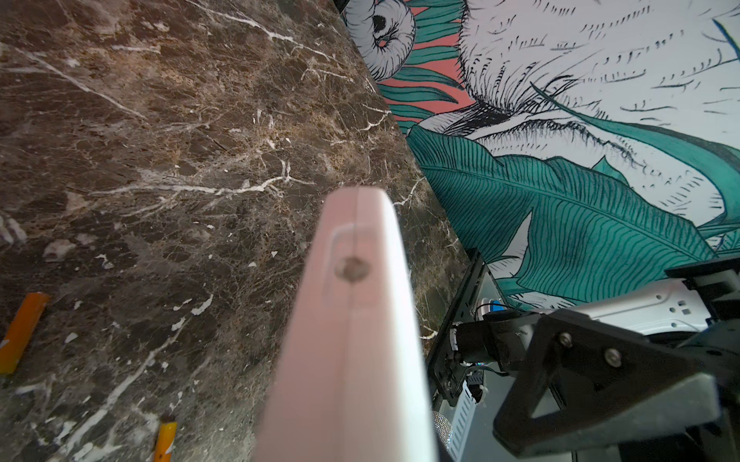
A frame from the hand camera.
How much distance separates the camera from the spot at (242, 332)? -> 0.248 metres
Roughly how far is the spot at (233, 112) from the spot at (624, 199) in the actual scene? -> 0.723 metres
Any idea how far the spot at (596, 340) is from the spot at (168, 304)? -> 0.292 metres
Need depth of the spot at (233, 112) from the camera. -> 0.328 metres
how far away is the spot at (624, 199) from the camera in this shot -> 0.522 metres
